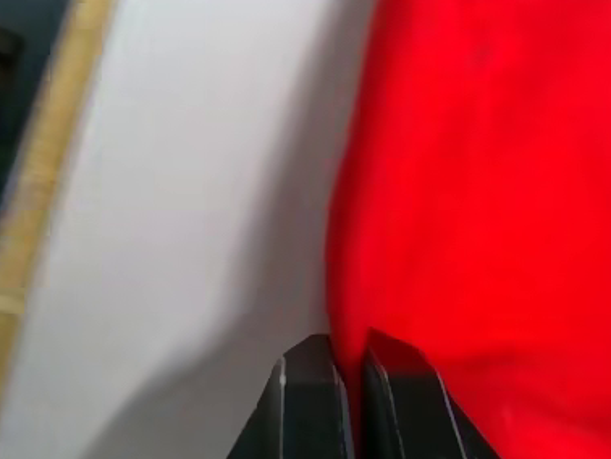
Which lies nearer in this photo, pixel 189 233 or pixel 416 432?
pixel 416 432

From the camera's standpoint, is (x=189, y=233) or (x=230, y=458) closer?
(x=230, y=458)

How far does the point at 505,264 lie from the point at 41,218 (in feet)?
0.27

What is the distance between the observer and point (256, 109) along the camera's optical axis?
12.1 centimetres

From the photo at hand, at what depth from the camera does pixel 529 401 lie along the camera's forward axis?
0.10 metres

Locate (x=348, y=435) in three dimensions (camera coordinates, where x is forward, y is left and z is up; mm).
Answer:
(67, -5, -22)

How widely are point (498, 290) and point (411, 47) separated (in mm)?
46

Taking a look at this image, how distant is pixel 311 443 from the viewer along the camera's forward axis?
65mm

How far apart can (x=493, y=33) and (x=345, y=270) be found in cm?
7.3

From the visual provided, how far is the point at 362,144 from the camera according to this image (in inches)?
4.07

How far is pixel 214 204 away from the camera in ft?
0.37

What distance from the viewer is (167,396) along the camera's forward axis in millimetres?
97

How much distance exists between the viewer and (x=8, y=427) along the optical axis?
8.9cm

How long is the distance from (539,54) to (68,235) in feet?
0.34

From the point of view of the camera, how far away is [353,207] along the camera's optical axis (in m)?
0.10

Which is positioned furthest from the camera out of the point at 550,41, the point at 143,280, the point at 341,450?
the point at 550,41

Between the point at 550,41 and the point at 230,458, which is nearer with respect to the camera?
the point at 230,458

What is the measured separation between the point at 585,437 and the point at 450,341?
0.03 meters

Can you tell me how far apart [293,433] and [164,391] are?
3.8cm

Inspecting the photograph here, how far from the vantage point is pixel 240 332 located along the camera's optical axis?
0.346ft

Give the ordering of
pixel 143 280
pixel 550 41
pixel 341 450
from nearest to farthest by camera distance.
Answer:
pixel 341 450 → pixel 143 280 → pixel 550 41

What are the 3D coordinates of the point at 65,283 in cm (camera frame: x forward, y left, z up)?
(9.9, 3.7, -0.9)

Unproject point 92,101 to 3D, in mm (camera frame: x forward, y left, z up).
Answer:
(110, 36, 22)
